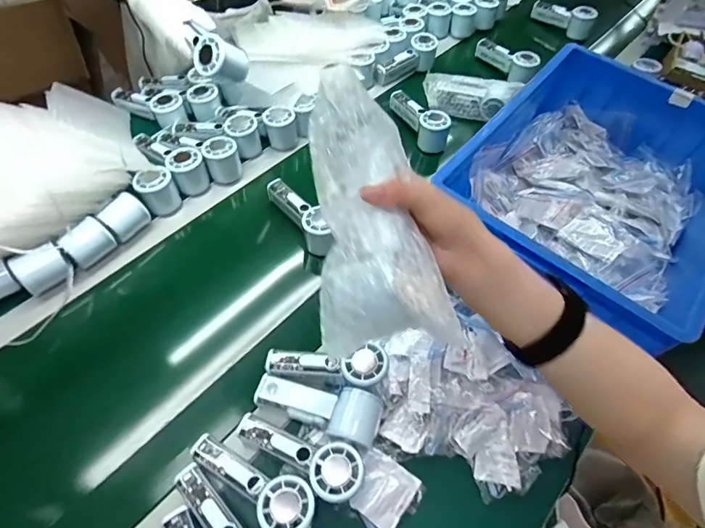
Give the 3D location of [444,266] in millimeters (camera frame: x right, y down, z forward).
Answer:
(71, 2, 336)

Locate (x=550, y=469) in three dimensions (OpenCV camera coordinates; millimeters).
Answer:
(232, 241, 512)

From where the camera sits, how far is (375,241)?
28.9 centimetres

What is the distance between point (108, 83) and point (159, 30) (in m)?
0.886

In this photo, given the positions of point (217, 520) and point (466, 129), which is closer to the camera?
point (217, 520)

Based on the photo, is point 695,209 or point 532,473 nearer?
point 532,473

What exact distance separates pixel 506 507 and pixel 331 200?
0.428 meters

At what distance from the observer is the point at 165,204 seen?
0.708m

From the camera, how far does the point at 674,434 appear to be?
0.989ft

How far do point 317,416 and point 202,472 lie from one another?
13.9cm

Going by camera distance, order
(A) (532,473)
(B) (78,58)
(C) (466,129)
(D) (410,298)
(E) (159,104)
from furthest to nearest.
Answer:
(B) (78,58), (C) (466,129), (E) (159,104), (A) (532,473), (D) (410,298)

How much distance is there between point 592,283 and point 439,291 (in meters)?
0.289

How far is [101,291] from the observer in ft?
2.262

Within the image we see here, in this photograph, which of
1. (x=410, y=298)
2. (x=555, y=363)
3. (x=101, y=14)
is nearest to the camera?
(x=410, y=298)

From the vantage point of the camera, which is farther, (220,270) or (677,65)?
(220,270)

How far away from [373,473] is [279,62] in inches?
29.98

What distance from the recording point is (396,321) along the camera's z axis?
28.6cm

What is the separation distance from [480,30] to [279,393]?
99.3cm

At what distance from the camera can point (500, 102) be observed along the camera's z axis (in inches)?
33.64

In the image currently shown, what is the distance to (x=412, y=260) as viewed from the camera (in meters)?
0.290

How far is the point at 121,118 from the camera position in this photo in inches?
31.01

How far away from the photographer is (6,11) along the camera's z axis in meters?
0.966

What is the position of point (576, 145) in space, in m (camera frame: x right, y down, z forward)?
(0.386, -0.205, 0.754)
